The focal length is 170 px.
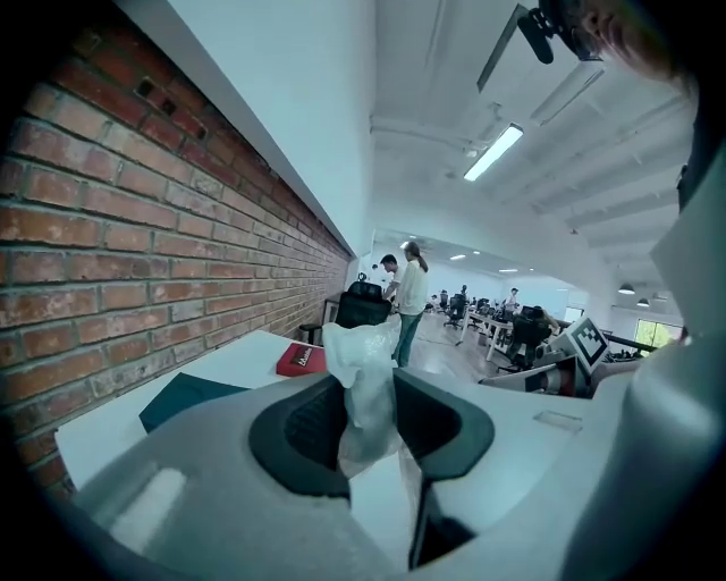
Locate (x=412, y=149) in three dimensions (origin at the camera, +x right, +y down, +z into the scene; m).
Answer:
(0.712, -2.054, 2.090)

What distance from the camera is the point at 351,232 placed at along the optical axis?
76.01 inches

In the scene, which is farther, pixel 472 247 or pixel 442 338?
pixel 442 338

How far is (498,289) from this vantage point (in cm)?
453.6

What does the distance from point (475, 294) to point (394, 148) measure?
4.632 meters

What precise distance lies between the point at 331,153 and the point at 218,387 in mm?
1093

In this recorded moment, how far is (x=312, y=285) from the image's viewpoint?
1413 mm

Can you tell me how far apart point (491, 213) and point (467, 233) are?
0.786 metres

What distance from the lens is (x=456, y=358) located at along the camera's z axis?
2.694m

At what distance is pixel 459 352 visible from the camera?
9.771 ft

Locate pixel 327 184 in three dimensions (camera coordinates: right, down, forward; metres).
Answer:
(-0.209, -0.580, 0.869)

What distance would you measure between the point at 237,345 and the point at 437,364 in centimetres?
262.0

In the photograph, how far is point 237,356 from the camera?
475mm

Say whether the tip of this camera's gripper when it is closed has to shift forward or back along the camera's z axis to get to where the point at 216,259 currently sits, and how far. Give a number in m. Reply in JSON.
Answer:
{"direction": "forward", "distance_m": 0.320}

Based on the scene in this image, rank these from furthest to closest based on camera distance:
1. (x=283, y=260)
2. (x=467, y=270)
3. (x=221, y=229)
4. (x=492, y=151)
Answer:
1. (x=467, y=270)
2. (x=492, y=151)
3. (x=283, y=260)
4. (x=221, y=229)

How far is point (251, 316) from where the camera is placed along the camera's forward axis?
662 mm

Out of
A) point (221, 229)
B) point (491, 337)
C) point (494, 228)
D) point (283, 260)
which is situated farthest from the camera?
point (491, 337)

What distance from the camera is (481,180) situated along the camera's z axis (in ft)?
8.547

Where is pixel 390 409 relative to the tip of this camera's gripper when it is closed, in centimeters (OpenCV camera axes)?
(0.7, 1.5, -2.7)

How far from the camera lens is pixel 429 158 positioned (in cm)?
220.2

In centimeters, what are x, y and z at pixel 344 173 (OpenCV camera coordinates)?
(-14.8, -83.6, 111.3)

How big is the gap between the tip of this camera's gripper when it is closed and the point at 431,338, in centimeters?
401.7

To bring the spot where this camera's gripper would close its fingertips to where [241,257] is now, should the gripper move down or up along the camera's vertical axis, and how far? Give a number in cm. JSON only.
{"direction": "up", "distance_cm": 16.3}

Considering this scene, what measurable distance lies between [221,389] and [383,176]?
12.215 ft

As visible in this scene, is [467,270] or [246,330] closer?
[246,330]

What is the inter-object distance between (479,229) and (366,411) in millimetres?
4057

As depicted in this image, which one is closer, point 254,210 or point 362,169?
point 254,210
